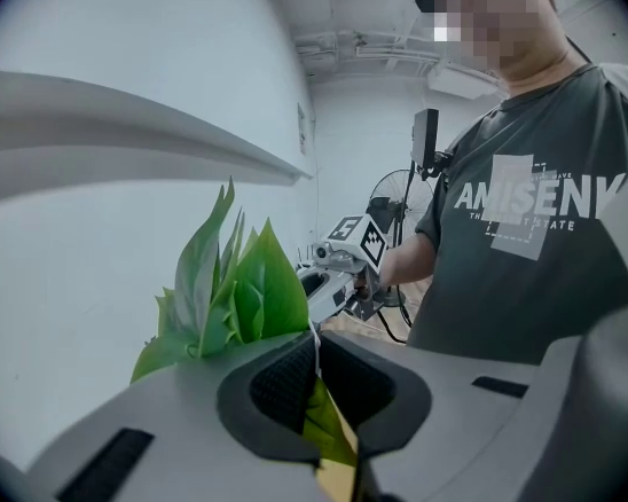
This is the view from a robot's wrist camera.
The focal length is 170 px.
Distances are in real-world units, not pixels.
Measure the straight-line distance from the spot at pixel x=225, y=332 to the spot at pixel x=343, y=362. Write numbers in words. Seven centimetres.
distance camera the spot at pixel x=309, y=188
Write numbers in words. Two hundred forty-two centimetres.
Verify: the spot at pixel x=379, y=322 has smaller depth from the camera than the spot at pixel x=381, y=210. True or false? True.
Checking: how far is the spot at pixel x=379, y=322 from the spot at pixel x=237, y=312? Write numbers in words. One hundred eighty-two centimetres.
